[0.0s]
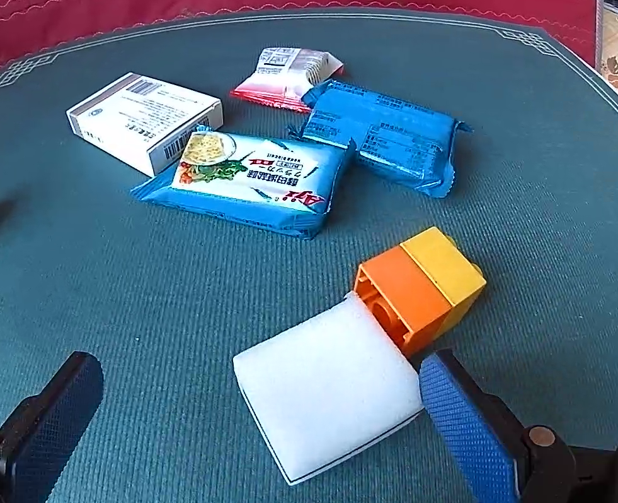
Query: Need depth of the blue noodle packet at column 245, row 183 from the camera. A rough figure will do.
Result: 18 centimeters.
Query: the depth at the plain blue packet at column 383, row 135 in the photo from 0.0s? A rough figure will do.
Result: 20 centimeters.
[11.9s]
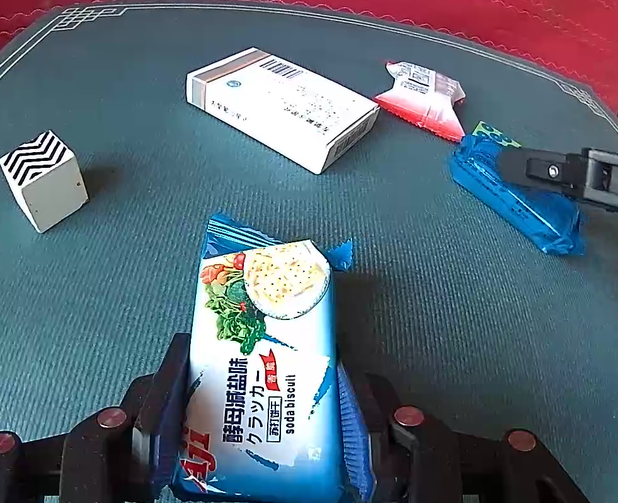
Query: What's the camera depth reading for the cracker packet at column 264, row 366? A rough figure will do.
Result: 10 centimeters.
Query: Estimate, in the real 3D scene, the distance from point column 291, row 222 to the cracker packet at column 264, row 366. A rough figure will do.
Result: 9 centimeters.
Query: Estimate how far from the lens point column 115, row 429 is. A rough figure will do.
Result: 7 centimeters.
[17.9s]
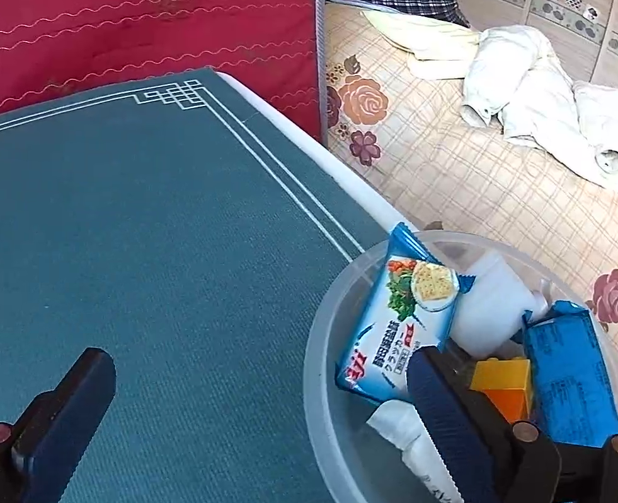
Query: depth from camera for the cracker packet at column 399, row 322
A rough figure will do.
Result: 19 centimeters.
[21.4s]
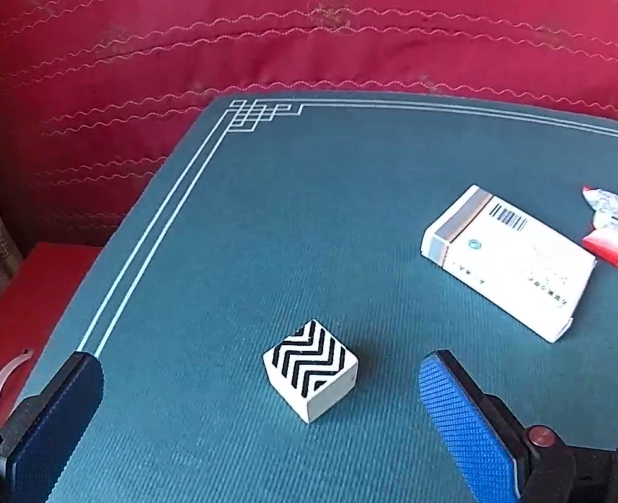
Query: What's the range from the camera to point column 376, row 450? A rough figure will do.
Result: 16 centimeters.
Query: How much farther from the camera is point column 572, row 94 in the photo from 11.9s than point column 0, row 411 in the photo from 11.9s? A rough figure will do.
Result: 32 centimeters.
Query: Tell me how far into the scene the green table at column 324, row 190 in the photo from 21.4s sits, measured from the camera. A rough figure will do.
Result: 29 centimeters.
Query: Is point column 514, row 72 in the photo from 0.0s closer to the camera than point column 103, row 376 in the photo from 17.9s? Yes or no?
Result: No.
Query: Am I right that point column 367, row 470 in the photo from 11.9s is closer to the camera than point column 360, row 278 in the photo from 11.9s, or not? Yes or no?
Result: Yes.
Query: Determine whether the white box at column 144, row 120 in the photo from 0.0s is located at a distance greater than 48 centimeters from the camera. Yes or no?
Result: No.
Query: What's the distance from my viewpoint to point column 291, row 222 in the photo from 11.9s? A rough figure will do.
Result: 18 centimeters.
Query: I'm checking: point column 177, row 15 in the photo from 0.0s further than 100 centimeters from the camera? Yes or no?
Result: No.
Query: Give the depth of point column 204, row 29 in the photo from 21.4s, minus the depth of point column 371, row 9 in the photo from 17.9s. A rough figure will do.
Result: -51 centimeters.
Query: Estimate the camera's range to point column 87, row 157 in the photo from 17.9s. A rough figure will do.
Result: 30 centimeters.
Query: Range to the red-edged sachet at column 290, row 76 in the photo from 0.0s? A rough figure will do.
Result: 24 centimeters.
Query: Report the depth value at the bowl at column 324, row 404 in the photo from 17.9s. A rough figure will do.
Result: 16 centimeters.
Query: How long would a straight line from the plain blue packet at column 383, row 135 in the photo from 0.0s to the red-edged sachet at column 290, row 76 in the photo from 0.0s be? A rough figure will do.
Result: 9 centimeters.
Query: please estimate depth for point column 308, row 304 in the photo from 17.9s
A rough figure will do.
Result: 24 centimeters.
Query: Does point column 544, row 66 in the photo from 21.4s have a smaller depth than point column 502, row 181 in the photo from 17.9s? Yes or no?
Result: Yes.
